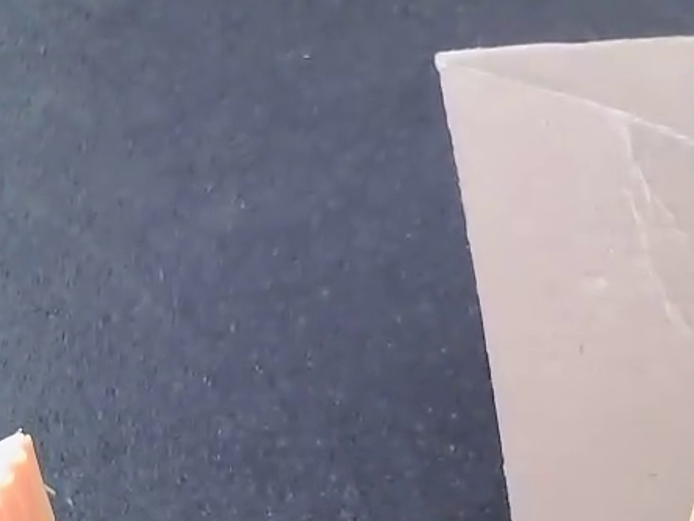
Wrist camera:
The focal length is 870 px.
### As seen in the photo, which lies farther from the camera: pixel (624, 83) or pixel (102, 418)?
Looks like pixel (102, 418).

### Give the depth of pixel (116, 273) relative to the camera.
Maybe 27.5 cm.

### What's the range from the camera to pixel (440, 377)?
The camera is 27.8 cm from pixel (440, 377).

### Distance from pixel (440, 377) to pixel (49, 421)?
About 12.7 cm.

### Of the two, pixel (49, 421) and pixel (238, 83), which is closest to the camera?
Looks like pixel (49, 421).

